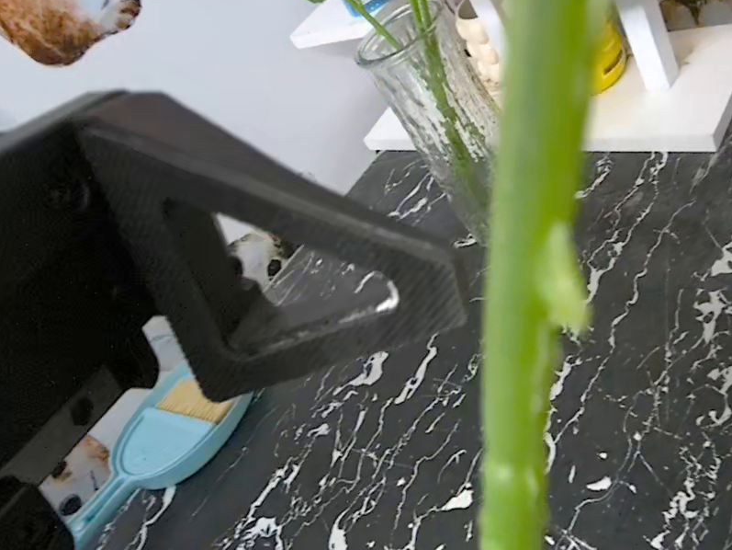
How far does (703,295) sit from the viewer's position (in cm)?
38.8

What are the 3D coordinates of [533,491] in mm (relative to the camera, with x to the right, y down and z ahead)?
(19, 22, 67)

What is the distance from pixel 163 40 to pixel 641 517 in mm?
664

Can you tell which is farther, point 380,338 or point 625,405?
point 625,405

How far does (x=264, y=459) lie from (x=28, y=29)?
0.448 meters

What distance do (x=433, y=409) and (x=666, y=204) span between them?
24.1cm

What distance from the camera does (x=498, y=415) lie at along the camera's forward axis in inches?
2.77

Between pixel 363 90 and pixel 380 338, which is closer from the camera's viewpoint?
pixel 380 338

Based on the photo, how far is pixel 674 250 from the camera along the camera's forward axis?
1.399 feet

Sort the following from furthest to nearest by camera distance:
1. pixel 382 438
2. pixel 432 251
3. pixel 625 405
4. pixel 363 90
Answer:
pixel 363 90 → pixel 382 438 → pixel 625 405 → pixel 432 251

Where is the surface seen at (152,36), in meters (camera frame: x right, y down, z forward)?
(-0.219, -0.243, 0.735)

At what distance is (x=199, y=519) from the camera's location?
580mm

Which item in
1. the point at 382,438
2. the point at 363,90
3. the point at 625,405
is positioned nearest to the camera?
the point at 625,405

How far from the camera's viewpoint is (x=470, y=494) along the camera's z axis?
418mm

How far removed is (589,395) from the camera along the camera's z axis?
40.2cm

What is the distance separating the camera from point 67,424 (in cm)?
15.8

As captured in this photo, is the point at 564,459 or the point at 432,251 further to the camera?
the point at 564,459

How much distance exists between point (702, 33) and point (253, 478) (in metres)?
0.561

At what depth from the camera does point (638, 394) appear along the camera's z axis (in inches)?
14.91

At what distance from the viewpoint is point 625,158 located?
521 millimetres

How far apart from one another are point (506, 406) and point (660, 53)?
0.534 metres

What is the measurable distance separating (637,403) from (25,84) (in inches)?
25.09

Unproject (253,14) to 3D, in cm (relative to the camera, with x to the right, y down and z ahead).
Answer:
(-12.6, -29.4, 78.3)
